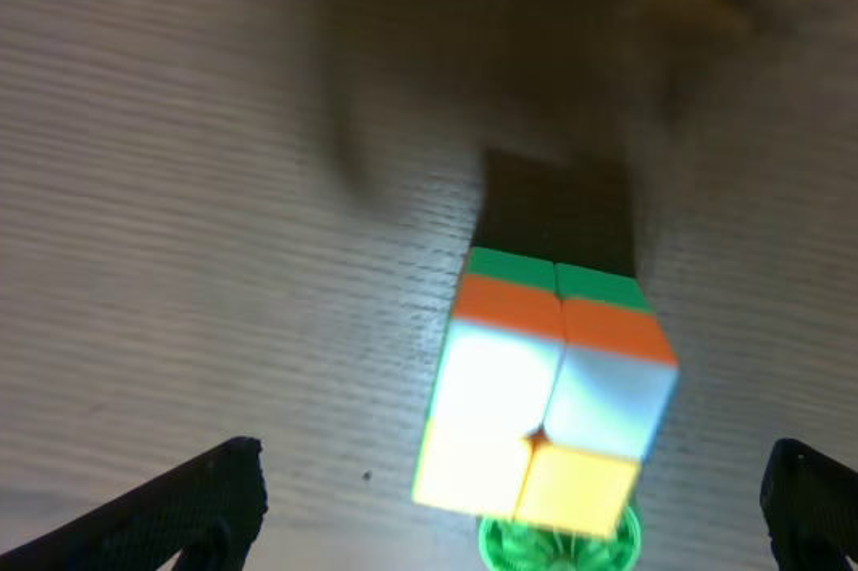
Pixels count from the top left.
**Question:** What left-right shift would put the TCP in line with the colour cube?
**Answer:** 0.4 inches right

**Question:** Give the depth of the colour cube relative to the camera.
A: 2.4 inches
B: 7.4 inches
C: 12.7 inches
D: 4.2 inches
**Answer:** D

